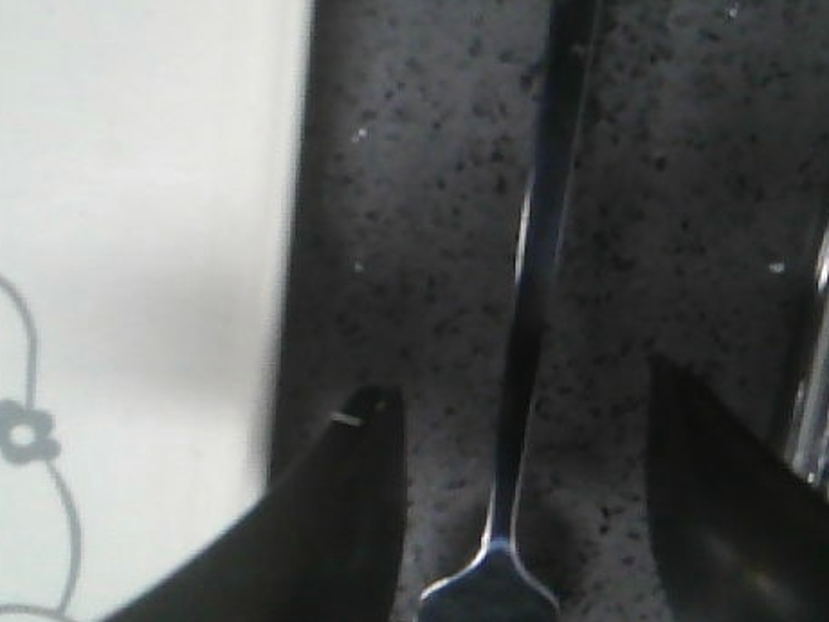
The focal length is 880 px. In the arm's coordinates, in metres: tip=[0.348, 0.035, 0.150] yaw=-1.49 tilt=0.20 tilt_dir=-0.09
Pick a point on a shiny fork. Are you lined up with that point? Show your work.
Shiny fork: at (546, 210)
Going straight down, the gripper lands at: (528, 363)
Gap right in the image ~ 0.003 m
Gap up in the image ~ 0.026 m
Image right, in the arm's axes = (cos(yaw), sin(yaw)) = (cos(-1.49), sin(-1.49)) = (0.081, -0.997)
Image up, in the arm's axes = (-sin(yaw), cos(yaw)) = (0.997, 0.081)
Move = gap right * image right + gap up * image up = 0.003 * (0.081, -0.997) + 0.026 * (0.997, 0.081) = (0.026, -0.001) m
Target = tip + move = (0.348, 0.035) + (0.026, -0.001) = (0.374, 0.034) m
Distance to move = sqrt(0.026**2 + (-0.001)**2) = 0.026 m
Lined up (within 0.02 m)? 0.026 >= 0.02, so no
